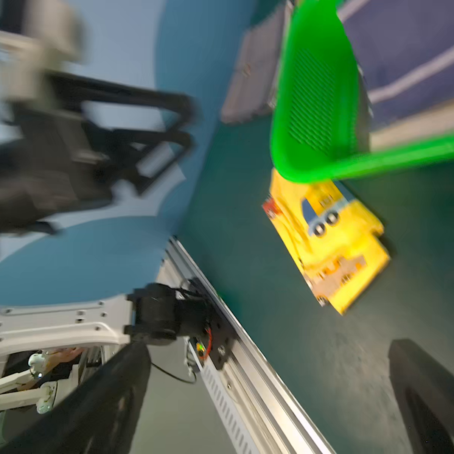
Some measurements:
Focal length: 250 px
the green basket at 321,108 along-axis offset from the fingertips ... 33.6 cm
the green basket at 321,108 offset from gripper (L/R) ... 8.5 cm to the right
